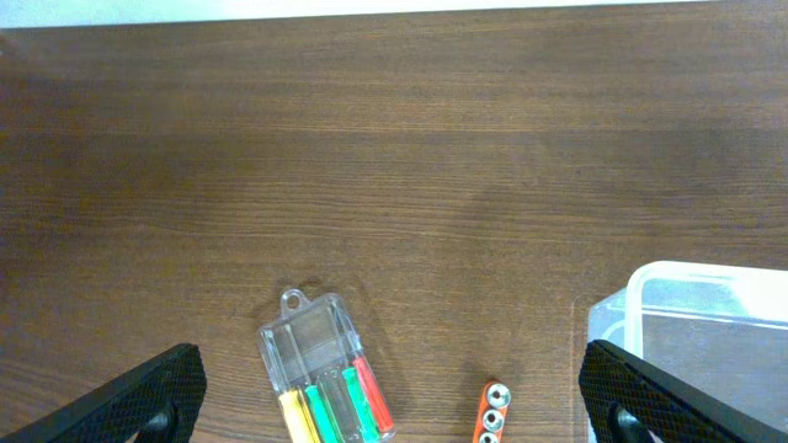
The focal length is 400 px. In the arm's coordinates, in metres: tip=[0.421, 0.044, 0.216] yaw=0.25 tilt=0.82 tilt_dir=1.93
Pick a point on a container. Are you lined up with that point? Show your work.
Container: at (696, 318)
Spot straight below the gripper: (424, 371)
Gap right in the picture ≈ 0.204 m
Gap up in the picture ≈ 0.040 m
Picture right, in the arm's axes = (cos(yaw), sin(yaw)) = (cos(0.25), sin(0.25)) = (0.969, 0.247)
Picture up, in the arm's axes = (-sin(yaw), cos(yaw)) = (-0.247, 0.969)
Move = gap right * picture right + gap up * picture up = 0.204 * (0.969, 0.247) + 0.040 * (-0.247, 0.969) = (0.188, 0.089) m
New position = tip + move = (0.421, 0.044) + (0.188, 0.089) = (0.609, 0.133) m
Length of the move = sqrt(0.188^2 + 0.089^2) = 0.208 m
Lined up (within 0.02 m)? 0.208 >= 0.02, so no
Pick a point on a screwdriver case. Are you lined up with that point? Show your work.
Screwdriver case: at (333, 401)
Spot straight below the gripper: (424, 371)
Gap right in the picture ≈ -0.069 m
Gap up in the picture ≈ -0.022 m
Picture right, in the arm's axes = (cos(yaw), sin(yaw)) = (cos(0.25), sin(0.25)) = (0.969, 0.247)
Picture up, in the arm's axes = (-sin(yaw), cos(yaw)) = (-0.247, 0.969)
Move = gap right * picture right + gap up * picture up = -0.069 * (0.969, 0.247) + (-0.022) * (-0.247, 0.969) = (-0.061, -0.038) m
New position = tip + move = (0.421, 0.044) + (-0.061, -0.038) = (0.360, 0.006) m
Length of the move = sqrt((-0.061)^2 + (-0.038)^2) = 0.072 m
Lined up (within 0.02 m)? 0.072 >= 0.02, so no
